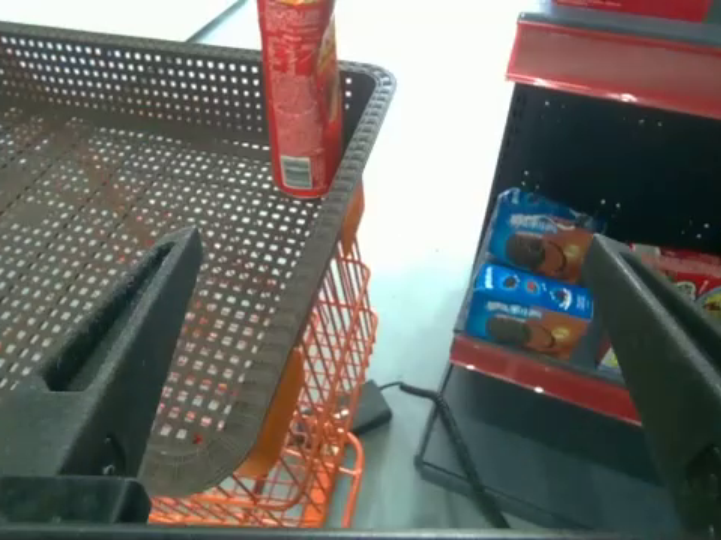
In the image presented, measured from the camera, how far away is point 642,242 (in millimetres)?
724

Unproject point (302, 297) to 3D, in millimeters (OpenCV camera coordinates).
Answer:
(-31, 15, 263)

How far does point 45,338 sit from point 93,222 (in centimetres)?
11.4

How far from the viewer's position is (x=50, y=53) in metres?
0.48

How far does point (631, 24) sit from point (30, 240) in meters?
0.48

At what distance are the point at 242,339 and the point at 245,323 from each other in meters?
0.01

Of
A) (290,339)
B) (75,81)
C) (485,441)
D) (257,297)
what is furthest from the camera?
(485,441)

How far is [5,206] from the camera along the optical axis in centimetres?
42.1

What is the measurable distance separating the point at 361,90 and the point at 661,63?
221 mm

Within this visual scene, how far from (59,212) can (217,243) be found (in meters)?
0.15

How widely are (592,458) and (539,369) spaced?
552 millimetres

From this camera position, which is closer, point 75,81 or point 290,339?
point 290,339

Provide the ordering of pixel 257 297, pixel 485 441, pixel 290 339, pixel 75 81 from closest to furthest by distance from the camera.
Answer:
pixel 290 339
pixel 257 297
pixel 75 81
pixel 485 441

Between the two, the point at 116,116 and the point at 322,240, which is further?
the point at 116,116

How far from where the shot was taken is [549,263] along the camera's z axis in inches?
28.30

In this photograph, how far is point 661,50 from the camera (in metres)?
0.32

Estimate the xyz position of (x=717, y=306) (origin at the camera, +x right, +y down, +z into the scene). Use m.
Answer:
(0.476, 0.049, 0.656)

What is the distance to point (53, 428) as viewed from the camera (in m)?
0.07

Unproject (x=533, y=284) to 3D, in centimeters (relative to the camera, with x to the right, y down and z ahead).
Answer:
(21.7, 1.8, 61.9)

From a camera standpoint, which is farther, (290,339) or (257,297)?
(257,297)

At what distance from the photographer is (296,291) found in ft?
0.87

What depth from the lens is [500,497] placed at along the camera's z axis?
1041 mm

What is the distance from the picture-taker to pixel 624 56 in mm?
330
